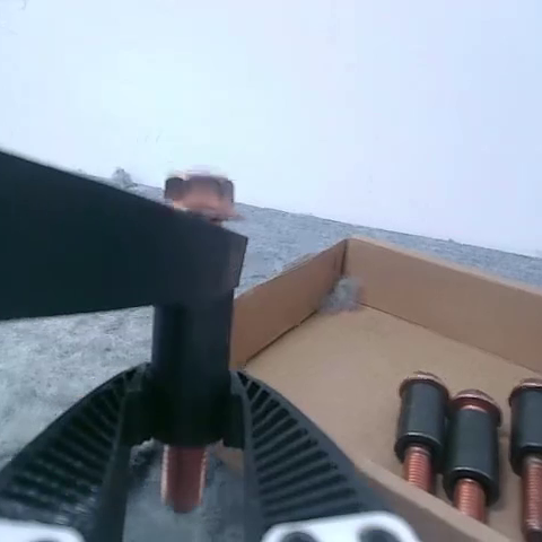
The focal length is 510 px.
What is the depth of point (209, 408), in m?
0.115
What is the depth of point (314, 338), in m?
0.294
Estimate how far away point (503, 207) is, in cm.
40.1
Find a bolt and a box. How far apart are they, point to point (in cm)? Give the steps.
Bolt: at (474, 414), depth ~ 21.2 cm
Box: at (449, 321), depth ~ 28.7 cm
Offset across the image ~ 4.0 cm
Depth offset = 28.7 - 21.2 = 7.5 cm
Distance = sqrt(offset across the image**2 + depth offset**2) = sqrt(4.0**2 + 7.5**2) = 8.5 cm
